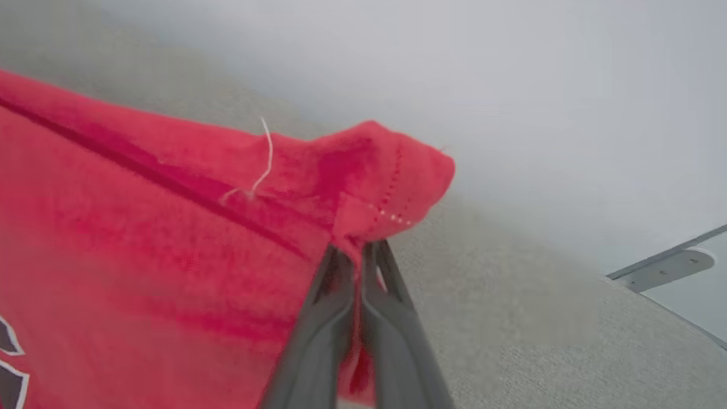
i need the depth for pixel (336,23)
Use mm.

~403 mm.

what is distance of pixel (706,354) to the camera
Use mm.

~363 mm.

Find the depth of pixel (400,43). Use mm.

~395 mm.

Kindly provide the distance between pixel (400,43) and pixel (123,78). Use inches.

~11.4 in.

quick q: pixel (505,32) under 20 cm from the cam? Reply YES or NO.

NO.

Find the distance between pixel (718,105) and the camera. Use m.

~0.326 m.

